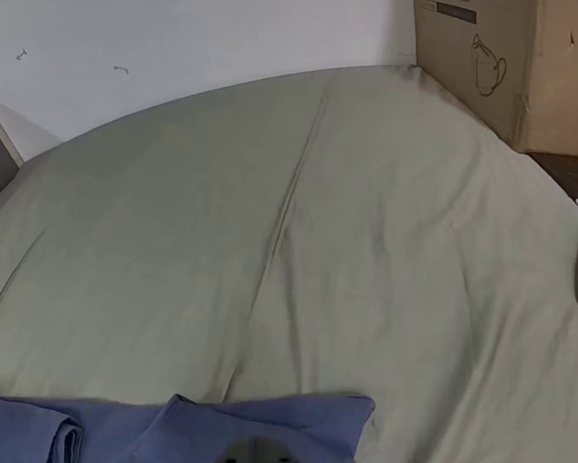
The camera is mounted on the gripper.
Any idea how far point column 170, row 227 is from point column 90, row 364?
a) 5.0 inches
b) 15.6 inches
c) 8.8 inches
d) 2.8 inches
c

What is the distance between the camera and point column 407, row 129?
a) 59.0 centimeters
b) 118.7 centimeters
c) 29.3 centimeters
a

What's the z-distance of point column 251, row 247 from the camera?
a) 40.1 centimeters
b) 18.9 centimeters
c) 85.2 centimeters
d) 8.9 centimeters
a

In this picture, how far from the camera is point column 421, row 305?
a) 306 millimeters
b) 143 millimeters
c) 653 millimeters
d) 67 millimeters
a

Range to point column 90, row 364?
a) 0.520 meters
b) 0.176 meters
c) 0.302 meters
c

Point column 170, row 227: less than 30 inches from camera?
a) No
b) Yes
b

